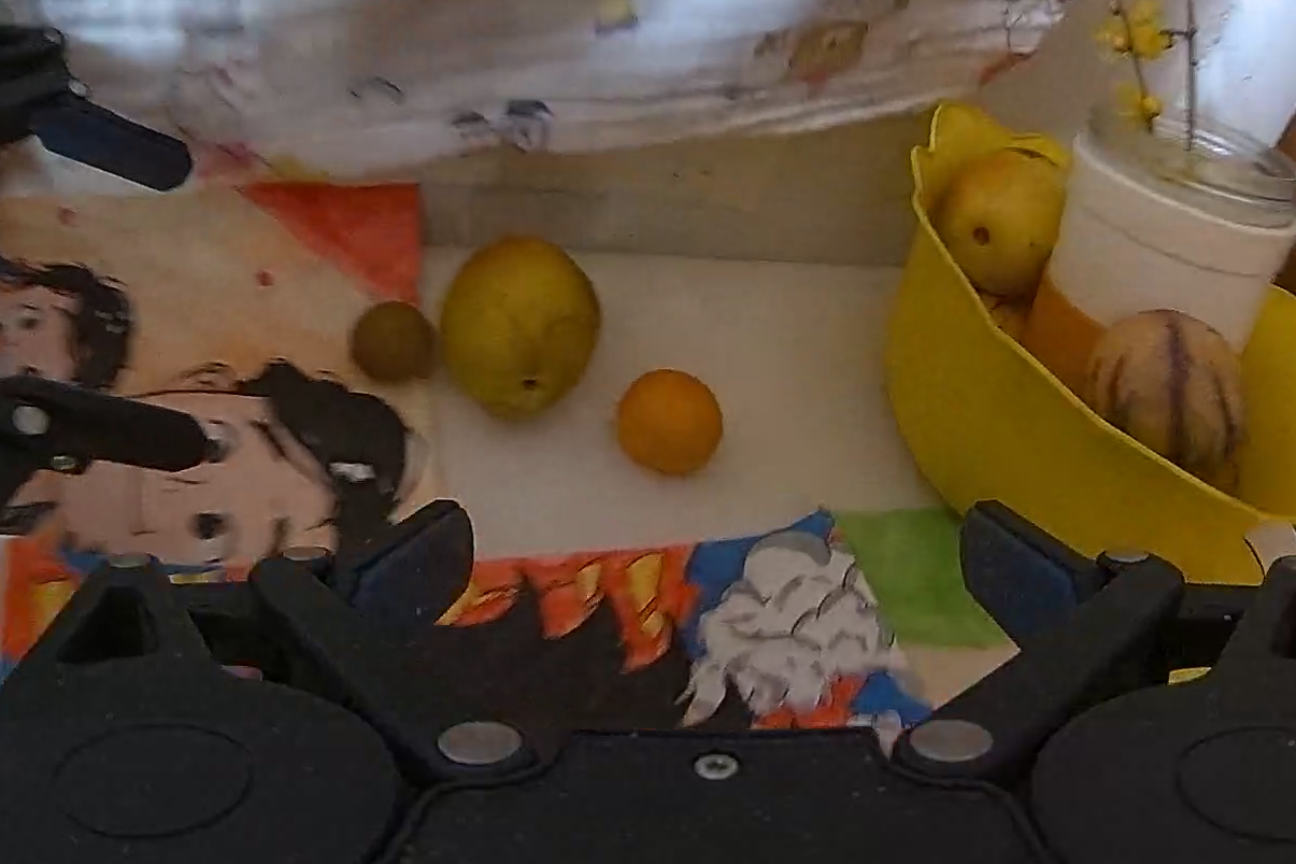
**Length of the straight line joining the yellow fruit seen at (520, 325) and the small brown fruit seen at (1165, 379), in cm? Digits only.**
18.2

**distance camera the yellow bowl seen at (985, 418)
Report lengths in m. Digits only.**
0.239

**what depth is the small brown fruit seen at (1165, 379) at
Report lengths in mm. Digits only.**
188

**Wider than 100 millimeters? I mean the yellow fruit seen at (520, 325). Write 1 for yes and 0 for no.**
0

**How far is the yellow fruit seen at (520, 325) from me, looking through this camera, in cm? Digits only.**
23.4

